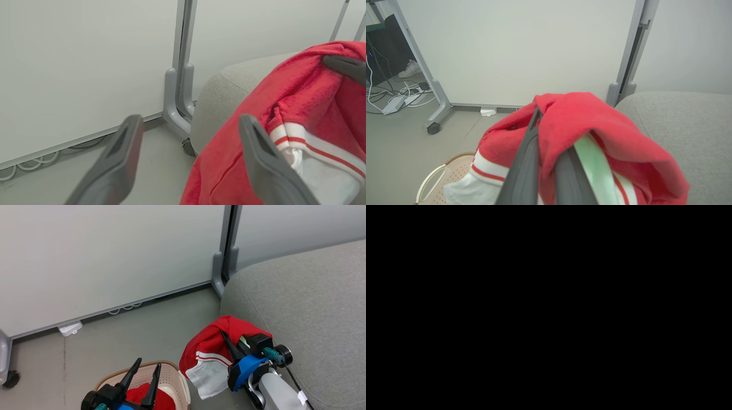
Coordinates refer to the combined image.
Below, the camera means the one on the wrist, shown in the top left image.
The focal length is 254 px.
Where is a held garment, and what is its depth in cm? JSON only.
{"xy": [309, 102], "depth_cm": 19.2}
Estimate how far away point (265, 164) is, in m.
0.072
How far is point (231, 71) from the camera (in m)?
0.610
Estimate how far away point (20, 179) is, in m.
0.668
